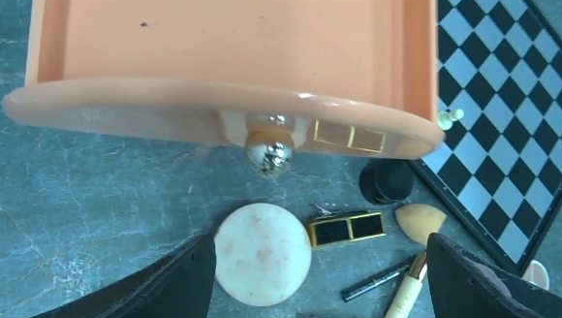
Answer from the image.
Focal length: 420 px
> How far into the scene is the point at x=332, y=118, counting from the camera?
16.2 centimetres
> Estimate depth: the point at x=462, y=191.
43.3 centimetres
> Give me the depth of the point at x=128, y=121.
17.7 centimetres
> Does the point at x=67, y=112 appear closer to the camera than the point at x=103, y=1 in this picture? Write 1 for yes and 0 for no.
1
> Can you tell how far the point at x=481, y=91 is from the camera?
47.1 centimetres
> Give me the depth of the point at x=259, y=308.
36.4 centimetres
> Straight-line distance, the point at x=103, y=1 to the point at x=332, y=118?
12.5 centimetres
> Measure how far the point at x=462, y=191 and the point at x=259, y=308 are from each other.
24.6 centimetres
